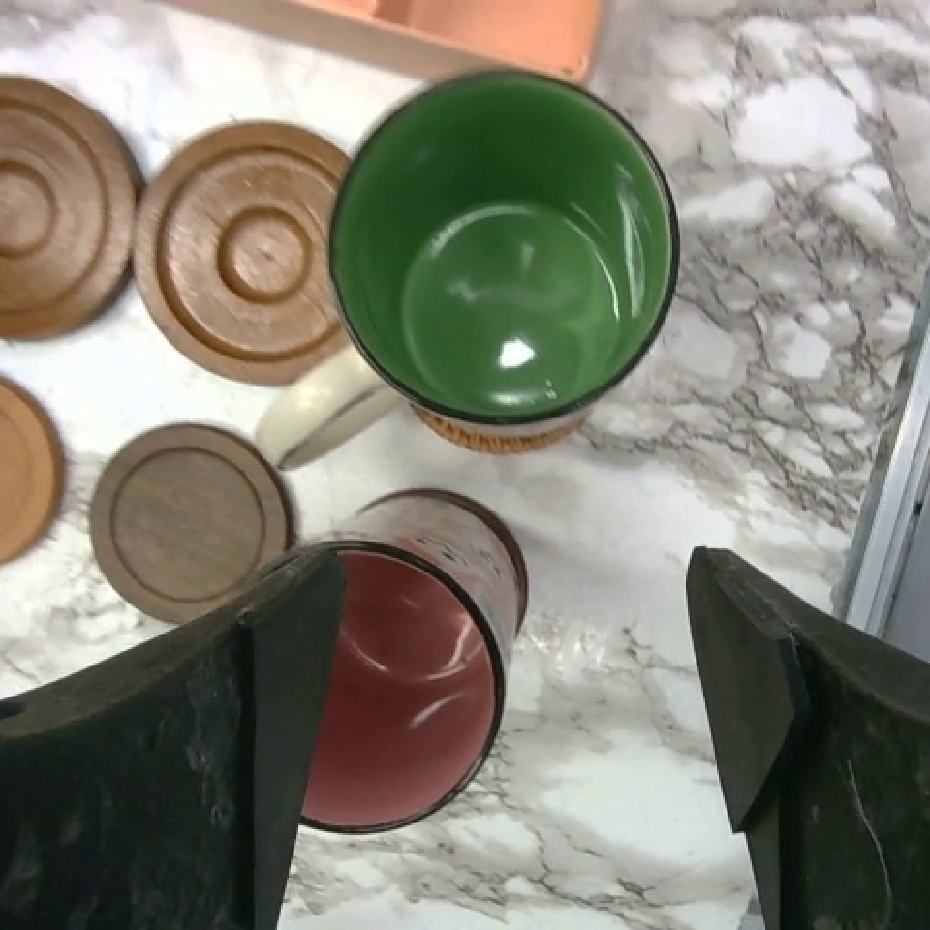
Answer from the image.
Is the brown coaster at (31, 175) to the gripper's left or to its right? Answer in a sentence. The answer is left.
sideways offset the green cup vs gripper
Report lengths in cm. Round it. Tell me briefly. About 1 cm to the left, I think.
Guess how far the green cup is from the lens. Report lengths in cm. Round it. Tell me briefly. Roughly 32 cm from the viewpoint.
